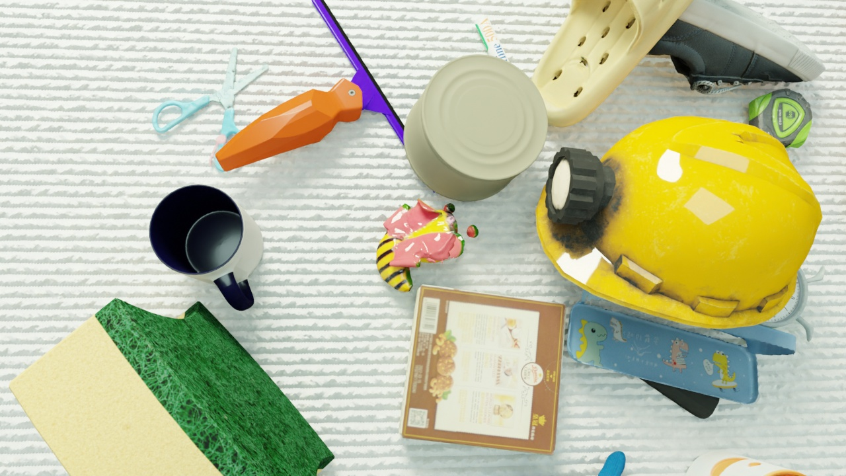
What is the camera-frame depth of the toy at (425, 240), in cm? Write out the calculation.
Edges: (404, 204), (404, 292)
Actual size parallel to the image plane ≈ 8.7 cm
Size in the image = 292 − 204 = 88 px
Focal length ≈ 610 px
Depth = focal length × actual size / size in the image = 610 × 8.7 / 88 = 60.3 cm
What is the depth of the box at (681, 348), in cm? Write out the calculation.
Edges: (570, 313), (795, 352)
Actual size parallel to the image plane ≈ 21.9 cm
Size in the image = √((795 − 570)² + (352 − 313)²) = 228 px
Depth = focal length × actual size / size in the image = 610 × 21.9 / 228 = 58.6 cm
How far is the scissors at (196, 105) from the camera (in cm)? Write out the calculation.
Edges: (155, 131), (236, 49)
Actual size parallel to the image plane ≈ 11.9 cm
Size in the image = √((236 − 155)² + (131 − 49)²) = 115 px
Depth = focal length × actual size / size in the image = 610 × 11.9 / 115 = 63.1 cm
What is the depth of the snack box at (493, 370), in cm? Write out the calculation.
Edges: (408, 360), (560, 378)
Actual size parallel to the image plane ≈ 14.8 cm
Size in the image = √((560 − 408)² + (378 − 360)²) = 153 px
Depth = focal length × actual size / size in the image = 610 × 14.8 / 153 = 59.0 cm
